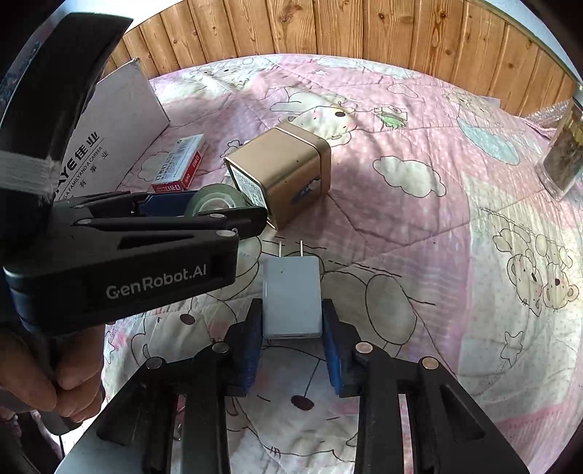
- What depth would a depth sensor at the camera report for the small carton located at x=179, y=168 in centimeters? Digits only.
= 17.5
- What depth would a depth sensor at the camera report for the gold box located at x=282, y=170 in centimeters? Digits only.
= 11.8
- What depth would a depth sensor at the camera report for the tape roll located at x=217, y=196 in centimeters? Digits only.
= 15.2
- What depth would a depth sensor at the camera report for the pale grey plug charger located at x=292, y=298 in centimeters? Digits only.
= 11.2
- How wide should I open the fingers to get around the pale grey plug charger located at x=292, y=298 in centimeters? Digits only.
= 3.0
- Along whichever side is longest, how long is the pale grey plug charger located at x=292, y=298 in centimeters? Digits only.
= 4.4
